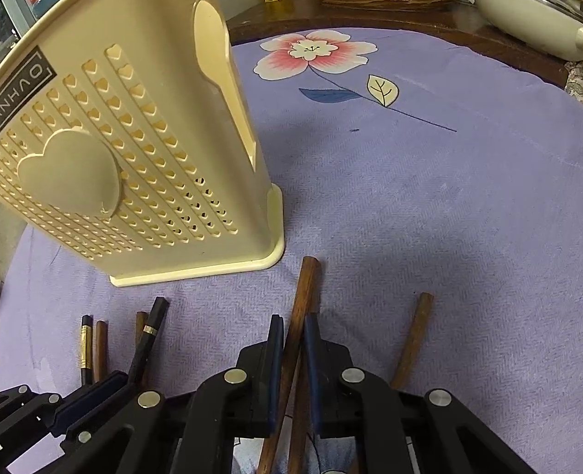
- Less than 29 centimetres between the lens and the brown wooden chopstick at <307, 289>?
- yep
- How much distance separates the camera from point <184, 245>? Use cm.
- 13.8 centimetres
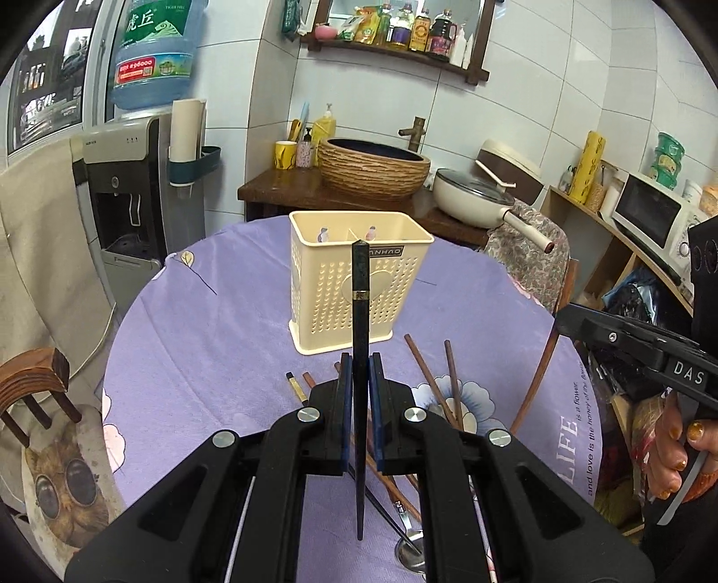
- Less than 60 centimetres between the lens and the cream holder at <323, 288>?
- yep
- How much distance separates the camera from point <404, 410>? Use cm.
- 8.2 centimetres
